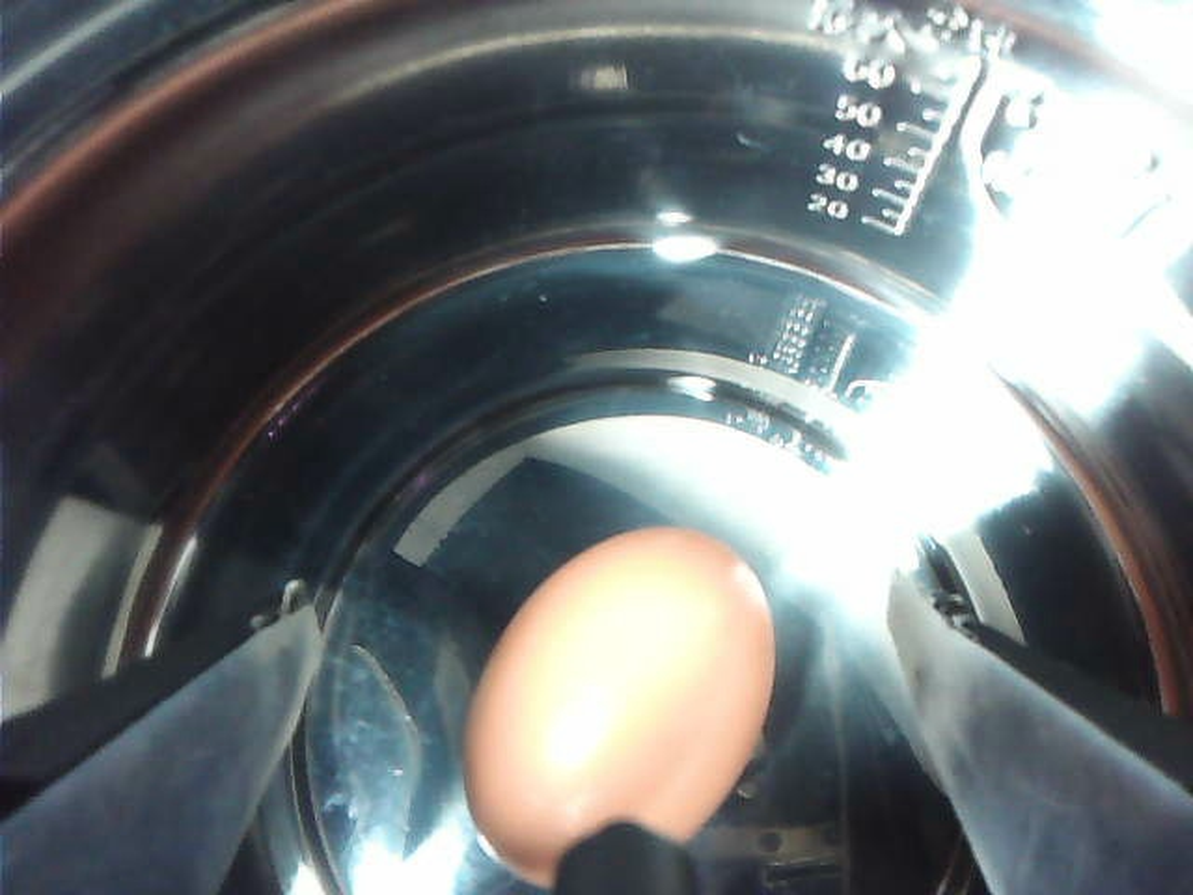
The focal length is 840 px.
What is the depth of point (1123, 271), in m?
0.111
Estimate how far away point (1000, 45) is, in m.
0.099
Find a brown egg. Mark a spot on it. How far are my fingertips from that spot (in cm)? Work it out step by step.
Where the fingertips would meet: pixel (610, 607), depth ≈ 13.4 cm
Brown egg: pixel (625, 700), depth ≈ 11.2 cm
Forward = object depth - fingertip depth = 11.2 - 13.4 = -2.2 cm
Right of the fingertips ≈ 0.2 cm
Down from the fingertips ≈ 0.8 cm
Straight-line distance = sqrt(forward^2 + right^2 + down^2) = sqrt((-2.2)^2 + 0.2^2 + 0.8^2) = 2.3 cm
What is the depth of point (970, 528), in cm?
15.6
